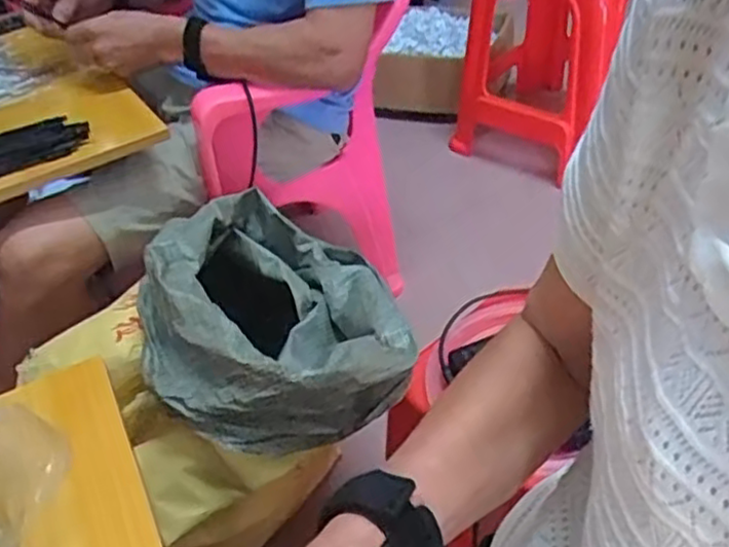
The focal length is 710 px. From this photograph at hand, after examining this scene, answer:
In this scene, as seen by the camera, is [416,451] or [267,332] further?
[267,332]

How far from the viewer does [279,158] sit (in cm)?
99.8

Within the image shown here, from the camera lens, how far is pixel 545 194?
5.844 ft

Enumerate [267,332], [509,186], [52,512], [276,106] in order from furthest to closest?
[509,186], [276,106], [267,332], [52,512]

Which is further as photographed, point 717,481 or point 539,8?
point 539,8

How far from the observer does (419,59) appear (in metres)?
1.798

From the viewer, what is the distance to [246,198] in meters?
0.860

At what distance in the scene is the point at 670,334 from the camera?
0.238 meters

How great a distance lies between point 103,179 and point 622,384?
73.1cm

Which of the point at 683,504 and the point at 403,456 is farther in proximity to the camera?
the point at 403,456

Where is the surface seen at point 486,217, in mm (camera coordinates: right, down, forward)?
(302, -139, 1749)

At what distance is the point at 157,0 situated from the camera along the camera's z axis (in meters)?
1.167

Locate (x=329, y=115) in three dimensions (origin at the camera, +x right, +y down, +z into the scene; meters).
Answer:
(-0.052, -0.231, 1.037)

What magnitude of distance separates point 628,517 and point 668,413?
5.0cm

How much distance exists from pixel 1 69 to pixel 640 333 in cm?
87.6

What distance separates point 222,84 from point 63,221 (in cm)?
24.5

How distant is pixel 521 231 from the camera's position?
5.796ft

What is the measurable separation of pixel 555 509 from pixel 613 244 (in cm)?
19.5

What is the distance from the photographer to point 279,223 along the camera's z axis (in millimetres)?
897

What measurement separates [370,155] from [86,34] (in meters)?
0.534

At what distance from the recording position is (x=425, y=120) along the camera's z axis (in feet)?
5.476

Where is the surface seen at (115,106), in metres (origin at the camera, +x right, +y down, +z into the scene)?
(-0.326, -0.219, 0.929)

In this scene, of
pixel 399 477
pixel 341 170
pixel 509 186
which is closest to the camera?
pixel 399 477
